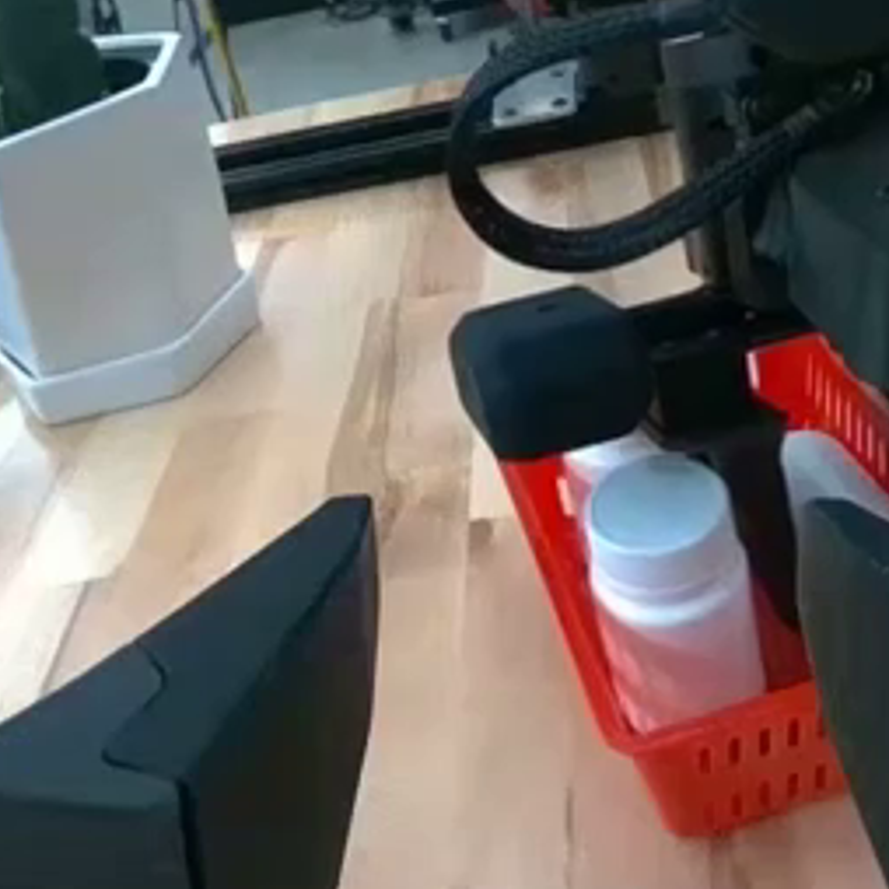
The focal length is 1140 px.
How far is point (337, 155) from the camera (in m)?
0.687
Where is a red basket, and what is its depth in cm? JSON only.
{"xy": [733, 764], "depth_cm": 26.3}
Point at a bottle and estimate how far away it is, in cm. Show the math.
Location: (670, 572)
Endpoints: (601, 604), (748, 572)
Size in pixels = sqrt((748 - 601)**2 + (604 - 572)**2) = 150 px
Real size ~ 3.5 cm
Distance = focal length * real size / size in pixels = 1140 * 3.5 / 150 = 26.6 cm
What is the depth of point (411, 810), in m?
0.307
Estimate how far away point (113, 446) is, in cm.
49.4
